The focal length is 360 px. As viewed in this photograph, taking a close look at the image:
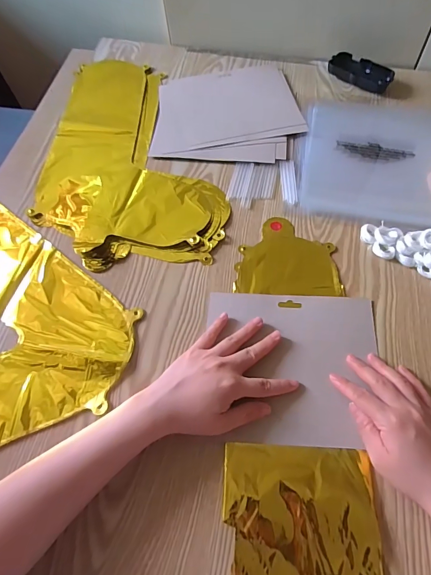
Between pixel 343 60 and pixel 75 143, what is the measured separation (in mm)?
486

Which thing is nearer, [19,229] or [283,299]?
[283,299]

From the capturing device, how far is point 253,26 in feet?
2.102

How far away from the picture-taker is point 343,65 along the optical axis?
61.6cm

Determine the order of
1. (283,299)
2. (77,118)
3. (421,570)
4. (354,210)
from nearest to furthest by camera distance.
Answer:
(421,570)
(283,299)
(354,210)
(77,118)

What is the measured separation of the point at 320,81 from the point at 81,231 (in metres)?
0.490

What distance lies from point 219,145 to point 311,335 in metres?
0.339

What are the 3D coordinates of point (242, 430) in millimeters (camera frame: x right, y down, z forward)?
(28, 143, 368)

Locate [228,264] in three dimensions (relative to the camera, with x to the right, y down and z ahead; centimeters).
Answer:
(1.8, -3.0, 46.2)

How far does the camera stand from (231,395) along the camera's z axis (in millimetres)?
356

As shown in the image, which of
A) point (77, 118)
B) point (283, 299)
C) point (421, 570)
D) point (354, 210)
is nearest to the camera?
point (421, 570)

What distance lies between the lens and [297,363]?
0.397m

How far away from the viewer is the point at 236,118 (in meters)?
0.595

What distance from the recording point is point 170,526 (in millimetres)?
338

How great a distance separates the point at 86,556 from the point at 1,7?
3.457ft

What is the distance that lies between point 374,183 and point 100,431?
473 mm

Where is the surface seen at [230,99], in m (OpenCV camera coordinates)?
(0.027, -0.326, 0.613)

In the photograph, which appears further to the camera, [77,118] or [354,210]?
[77,118]

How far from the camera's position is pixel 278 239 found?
474 millimetres

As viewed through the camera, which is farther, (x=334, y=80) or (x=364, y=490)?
(x=334, y=80)

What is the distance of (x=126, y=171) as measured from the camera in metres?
0.548

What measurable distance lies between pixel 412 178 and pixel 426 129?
0.356 ft

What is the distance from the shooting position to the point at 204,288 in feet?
1.476
